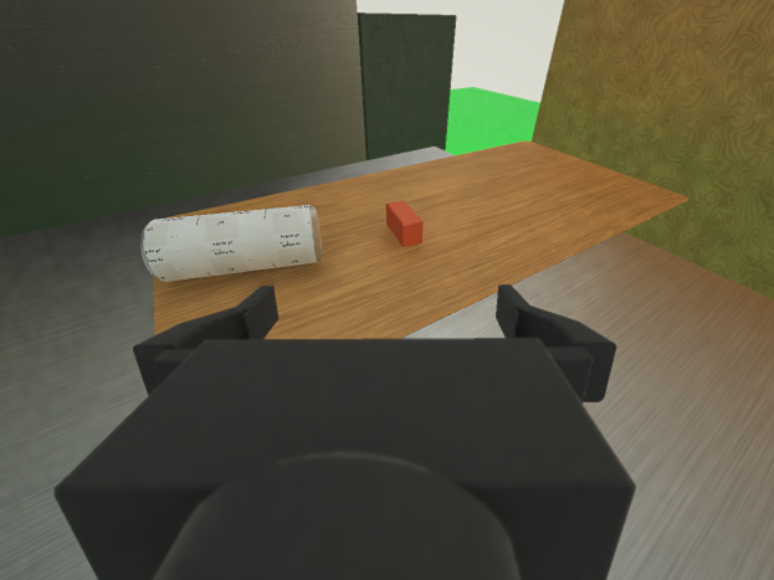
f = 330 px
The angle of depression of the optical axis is 42 degrees.
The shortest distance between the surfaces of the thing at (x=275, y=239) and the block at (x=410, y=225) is 0.07 metres.
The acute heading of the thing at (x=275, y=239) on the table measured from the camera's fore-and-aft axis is 80 degrees.
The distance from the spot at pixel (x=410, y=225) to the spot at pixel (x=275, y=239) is 0.12 metres.
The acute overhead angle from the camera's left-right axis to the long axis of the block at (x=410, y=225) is 70 degrees.
